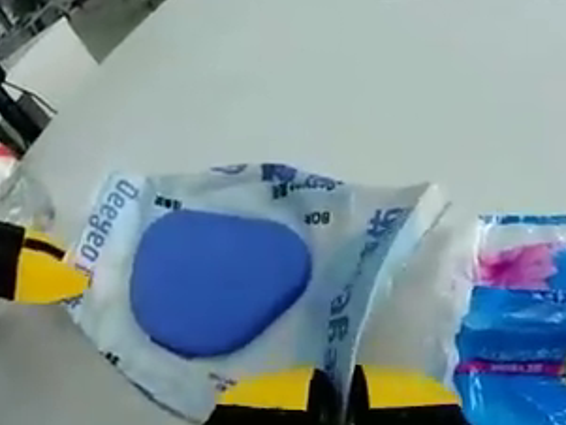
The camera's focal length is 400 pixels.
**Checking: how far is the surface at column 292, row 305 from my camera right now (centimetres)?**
Approx. 15.8 centimetres

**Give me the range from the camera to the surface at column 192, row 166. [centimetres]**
Approx. 25.9 centimetres

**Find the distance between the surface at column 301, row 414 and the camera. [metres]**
Approx. 0.083 metres

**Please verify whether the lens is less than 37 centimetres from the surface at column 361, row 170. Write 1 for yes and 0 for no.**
1

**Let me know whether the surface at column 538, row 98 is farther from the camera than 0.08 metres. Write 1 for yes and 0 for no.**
1

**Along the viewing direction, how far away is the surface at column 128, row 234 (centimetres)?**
Approx. 23.0 centimetres

